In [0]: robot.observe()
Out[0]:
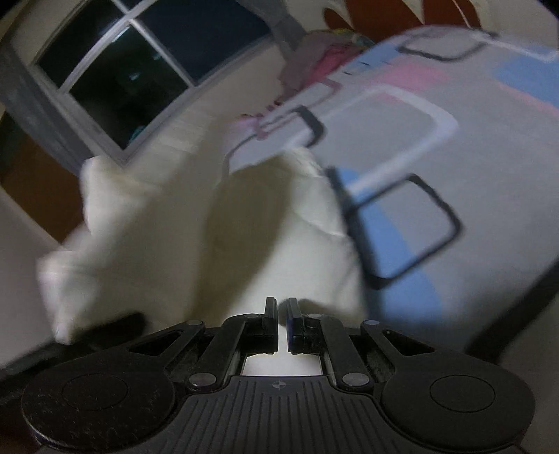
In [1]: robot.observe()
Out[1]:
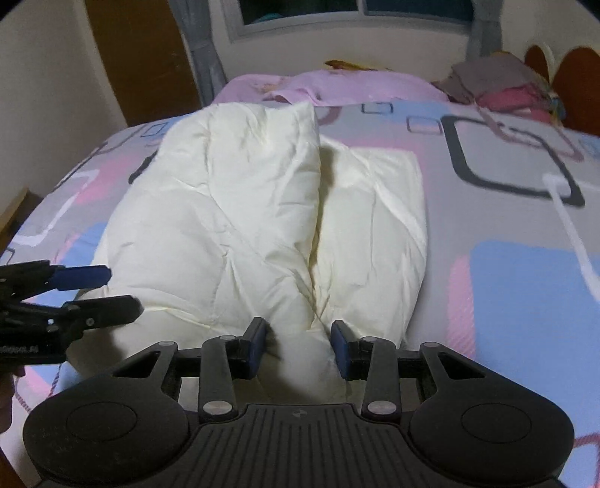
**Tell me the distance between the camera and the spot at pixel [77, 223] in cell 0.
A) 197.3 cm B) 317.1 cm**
A

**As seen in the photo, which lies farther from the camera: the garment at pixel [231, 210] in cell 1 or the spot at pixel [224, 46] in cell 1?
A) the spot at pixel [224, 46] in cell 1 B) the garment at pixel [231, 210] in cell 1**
A

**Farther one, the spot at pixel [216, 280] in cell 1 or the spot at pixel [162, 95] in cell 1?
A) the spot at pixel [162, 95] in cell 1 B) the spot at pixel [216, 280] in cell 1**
A

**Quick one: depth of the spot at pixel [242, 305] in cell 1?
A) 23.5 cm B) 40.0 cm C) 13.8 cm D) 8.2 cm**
C

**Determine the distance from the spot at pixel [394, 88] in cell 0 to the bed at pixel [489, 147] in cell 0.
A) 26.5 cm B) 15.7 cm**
A

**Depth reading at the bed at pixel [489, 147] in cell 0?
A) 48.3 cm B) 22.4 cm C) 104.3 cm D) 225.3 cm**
B

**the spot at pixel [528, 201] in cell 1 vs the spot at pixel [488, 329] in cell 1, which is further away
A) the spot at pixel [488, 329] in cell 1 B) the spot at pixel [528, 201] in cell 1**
B

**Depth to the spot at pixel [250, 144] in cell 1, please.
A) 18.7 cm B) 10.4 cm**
A

